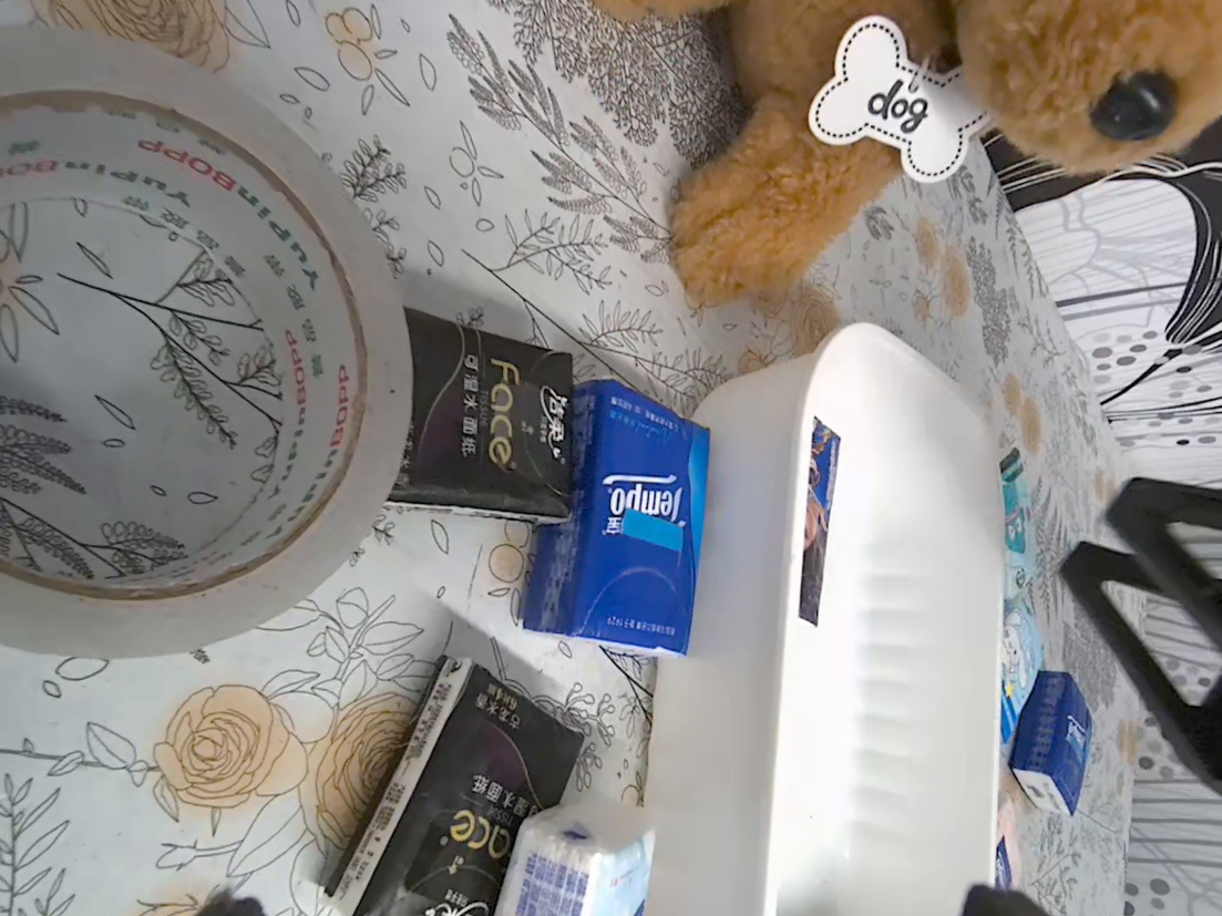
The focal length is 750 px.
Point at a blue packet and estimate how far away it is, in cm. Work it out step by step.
Location: (614, 564)
Endpoints: (602, 643), (647, 398)
Size in pixels = sqrt((647 - 602)^2 + (643 - 398)^2) = 249 px
True size ≈ 7.2 cm
Depth = focal length * true size / size in pixels = 750 * 7.2 / 249 = 21.7 cm
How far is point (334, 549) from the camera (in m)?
0.149
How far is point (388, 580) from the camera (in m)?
0.205
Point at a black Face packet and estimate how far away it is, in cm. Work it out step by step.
Location: (489, 383)
Endpoints: (479, 511), (494, 335)
Size in pixels = sqrt((494 - 479)^2 + (511 - 335)^2) = 177 px
True size ≈ 4.5 cm
Depth = focal length * true size / size in pixels = 750 * 4.5 / 177 = 19.1 cm
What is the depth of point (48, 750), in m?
0.153
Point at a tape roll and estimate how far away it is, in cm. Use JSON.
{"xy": [67, 356], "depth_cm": 15.8}
